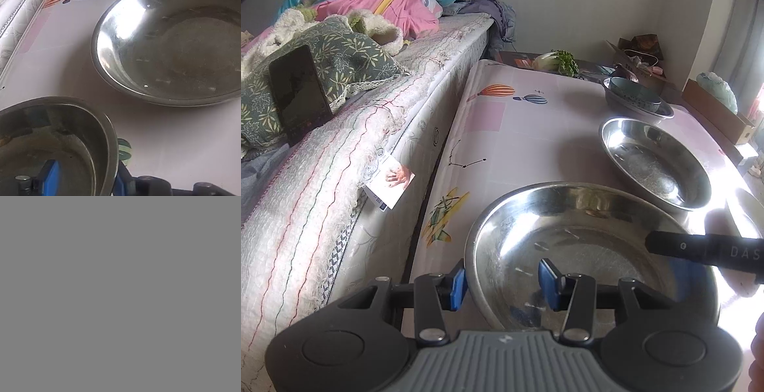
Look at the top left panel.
distance the point at (205, 4) and the point at (17, 47)
Measure in centimetres. Just the number.
Answer: 29.3
Guess how far the point at (14, 165) is from the lens. Measure in centimetres. Just the number.
Answer: 19.0
Tell me the distance from the viewpoint to the point at (238, 136). Measure in centimetres. Just the number.
Answer: 18.2
Tell me the distance from the viewpoint to the point at (205, 4). Measure in centimetres. Just the number.
Answer: 27.4
